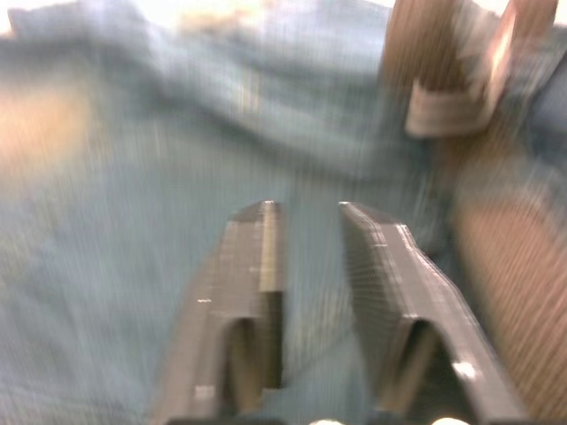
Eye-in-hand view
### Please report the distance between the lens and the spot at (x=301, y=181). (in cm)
18.6 cm.

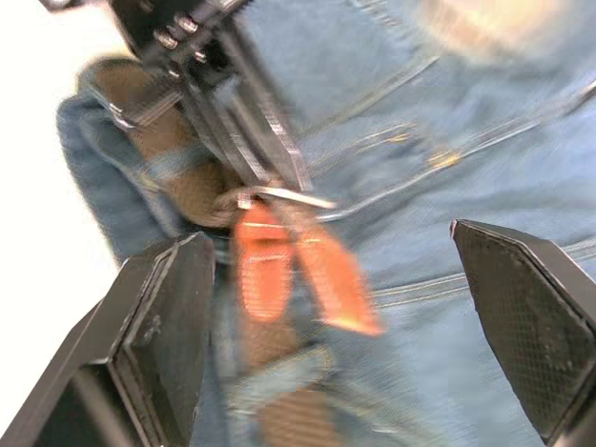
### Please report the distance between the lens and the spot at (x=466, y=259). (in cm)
9.9 cm.

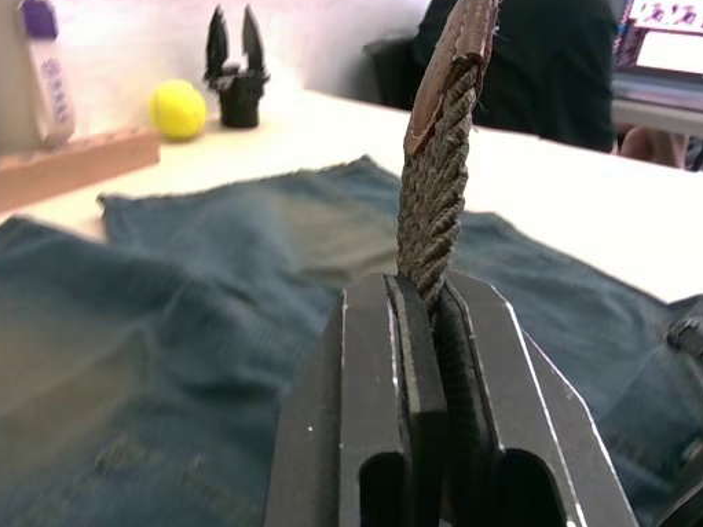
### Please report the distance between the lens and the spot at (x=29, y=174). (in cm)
47.5 cm.

